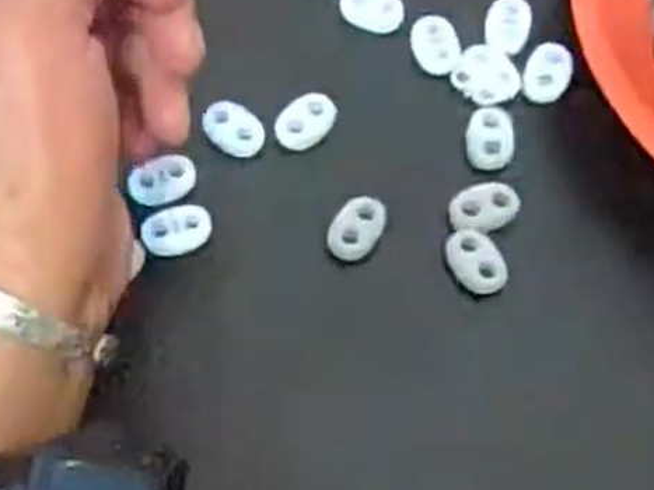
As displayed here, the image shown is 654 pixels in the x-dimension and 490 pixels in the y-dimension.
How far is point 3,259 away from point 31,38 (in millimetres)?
50

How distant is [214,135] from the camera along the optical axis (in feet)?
1.127

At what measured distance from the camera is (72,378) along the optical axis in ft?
0.817

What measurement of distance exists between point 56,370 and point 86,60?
73 mm

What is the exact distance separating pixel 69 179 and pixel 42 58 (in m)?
0.027

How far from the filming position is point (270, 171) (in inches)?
13.62

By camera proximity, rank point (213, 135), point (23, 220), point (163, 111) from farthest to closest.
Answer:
1. point (213, 135)
2. point (163, 111)
3. point (23, 220)

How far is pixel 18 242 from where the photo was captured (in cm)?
23.1

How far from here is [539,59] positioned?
0.366m

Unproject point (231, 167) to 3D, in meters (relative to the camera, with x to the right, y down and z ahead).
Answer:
(-0.032, -0.026, 0.342)

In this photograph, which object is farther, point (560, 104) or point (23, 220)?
point (560, 104)

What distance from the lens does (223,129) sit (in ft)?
1.136

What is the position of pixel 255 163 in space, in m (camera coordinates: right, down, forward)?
(-0.024, -0.027, 0.345)

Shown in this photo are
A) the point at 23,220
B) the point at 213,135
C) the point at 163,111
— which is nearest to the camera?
the point at 23,220

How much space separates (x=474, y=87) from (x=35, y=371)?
191 mm

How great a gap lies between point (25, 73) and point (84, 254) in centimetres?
4.4

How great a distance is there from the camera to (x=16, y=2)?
22.8cm

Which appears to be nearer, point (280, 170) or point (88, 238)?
point (88, 238)

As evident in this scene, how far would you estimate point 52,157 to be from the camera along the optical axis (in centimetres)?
22.9

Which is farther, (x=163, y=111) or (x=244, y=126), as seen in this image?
(x=244, y=126)

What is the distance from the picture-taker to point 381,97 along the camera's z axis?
36.2cm

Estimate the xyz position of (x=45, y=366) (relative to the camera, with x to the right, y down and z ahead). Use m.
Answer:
(-0.066, 0.028, 0.237)

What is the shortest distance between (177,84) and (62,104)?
2.30 inches
